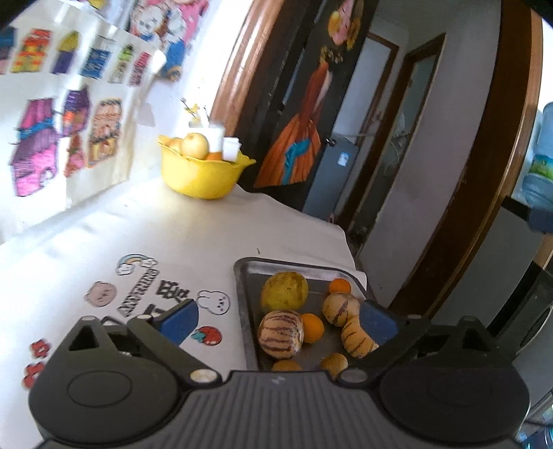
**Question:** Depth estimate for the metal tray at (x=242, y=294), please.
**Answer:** roughly 299 mm

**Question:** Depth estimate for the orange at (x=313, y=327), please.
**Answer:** roughly 265 mm

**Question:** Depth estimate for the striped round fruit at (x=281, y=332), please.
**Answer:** roughly 228 mm

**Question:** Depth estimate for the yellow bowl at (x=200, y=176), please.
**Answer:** roughly 464 mm

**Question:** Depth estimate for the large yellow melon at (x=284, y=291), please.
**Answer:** roughly 280 mm

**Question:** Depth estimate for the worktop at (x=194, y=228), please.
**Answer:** roughly 416 mm

